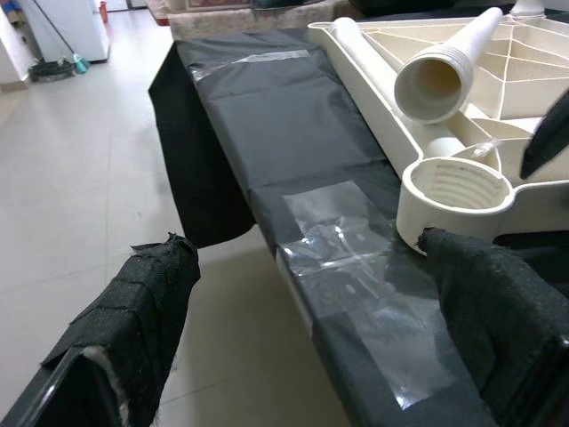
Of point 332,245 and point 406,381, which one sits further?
point 332,245

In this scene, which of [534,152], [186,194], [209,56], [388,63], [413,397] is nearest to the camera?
[413,397]

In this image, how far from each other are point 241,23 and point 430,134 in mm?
948

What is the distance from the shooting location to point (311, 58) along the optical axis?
514mm

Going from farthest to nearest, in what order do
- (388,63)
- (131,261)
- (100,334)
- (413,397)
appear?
(388,63) > (413,397) > (131,261) > (100,334)

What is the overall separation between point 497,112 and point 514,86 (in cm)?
2.8

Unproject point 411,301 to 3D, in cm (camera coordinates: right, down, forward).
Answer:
(5.9, 4.2, 17.7)

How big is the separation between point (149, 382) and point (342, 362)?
0.323ft

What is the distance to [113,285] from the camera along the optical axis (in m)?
0.074

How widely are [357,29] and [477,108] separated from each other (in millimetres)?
244

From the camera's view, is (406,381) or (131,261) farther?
(406,381)

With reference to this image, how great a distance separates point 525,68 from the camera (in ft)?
1.227

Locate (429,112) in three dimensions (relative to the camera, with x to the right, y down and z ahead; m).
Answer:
(0.101, -0.074, 0.263)

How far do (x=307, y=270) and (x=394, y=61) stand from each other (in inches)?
11.86

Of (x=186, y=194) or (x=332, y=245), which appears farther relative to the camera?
(x=186, y=194)

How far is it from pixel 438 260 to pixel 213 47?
0.617m

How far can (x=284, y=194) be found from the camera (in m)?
0.256

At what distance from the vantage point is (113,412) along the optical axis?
6.4cm

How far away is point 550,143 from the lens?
0.184 m

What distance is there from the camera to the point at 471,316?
0.079m

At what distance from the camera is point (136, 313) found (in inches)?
2.65

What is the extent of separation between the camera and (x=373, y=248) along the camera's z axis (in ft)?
0.682

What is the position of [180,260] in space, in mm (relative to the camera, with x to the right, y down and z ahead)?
(-27, 11, 90)
